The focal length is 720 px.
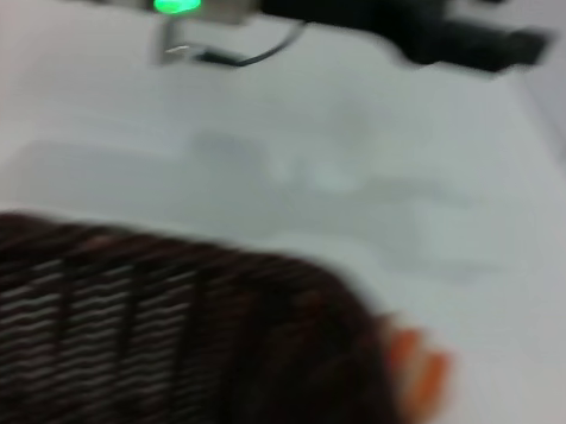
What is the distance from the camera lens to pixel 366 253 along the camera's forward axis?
495 millimetres

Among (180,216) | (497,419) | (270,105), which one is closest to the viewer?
(497,419)

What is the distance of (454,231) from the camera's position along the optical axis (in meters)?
0.530

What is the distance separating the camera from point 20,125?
525 millimetres

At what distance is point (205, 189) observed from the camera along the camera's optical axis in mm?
518

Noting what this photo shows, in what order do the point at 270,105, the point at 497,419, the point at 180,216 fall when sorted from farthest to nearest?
the point at 270,105, the point at 180,216, the point at 497,419

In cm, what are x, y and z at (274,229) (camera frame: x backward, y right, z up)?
(-50.5, -0.6, -1.3)

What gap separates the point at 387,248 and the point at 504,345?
10.3cm

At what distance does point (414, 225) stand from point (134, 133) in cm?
22.0

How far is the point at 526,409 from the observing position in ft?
1.358

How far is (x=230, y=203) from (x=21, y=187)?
13.5 cm

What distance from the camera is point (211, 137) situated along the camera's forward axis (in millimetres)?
566

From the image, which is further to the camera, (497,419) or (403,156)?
(403,156)

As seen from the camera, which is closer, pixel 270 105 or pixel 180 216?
pixel 180 216

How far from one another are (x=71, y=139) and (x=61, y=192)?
57 millimetres

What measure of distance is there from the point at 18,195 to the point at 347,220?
8.71 inches

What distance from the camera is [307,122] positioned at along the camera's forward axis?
608mm

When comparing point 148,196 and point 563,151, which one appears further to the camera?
point 563,151

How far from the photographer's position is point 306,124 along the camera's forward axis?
606 mm

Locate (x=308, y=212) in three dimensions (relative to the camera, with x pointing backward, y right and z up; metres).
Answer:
(-0.523, 0.019, 0.000)

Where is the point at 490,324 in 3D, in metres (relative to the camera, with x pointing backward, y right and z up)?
(-0.461, 0.134, -0.073)

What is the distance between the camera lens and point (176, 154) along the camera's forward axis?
0.542 metres

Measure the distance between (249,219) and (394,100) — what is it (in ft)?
0.758
